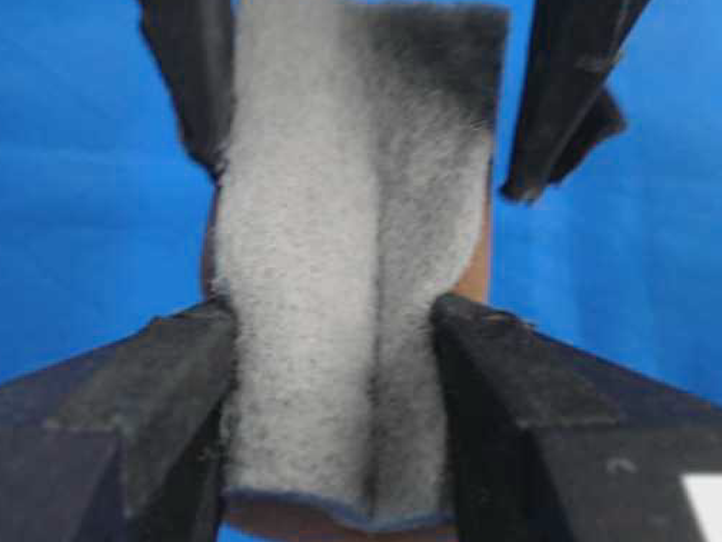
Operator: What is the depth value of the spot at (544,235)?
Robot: about 0.32m
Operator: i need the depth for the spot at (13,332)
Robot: about 0.29m
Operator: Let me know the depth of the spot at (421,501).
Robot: about 0.14m
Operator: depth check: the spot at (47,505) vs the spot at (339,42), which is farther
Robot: the spot at (339,42)
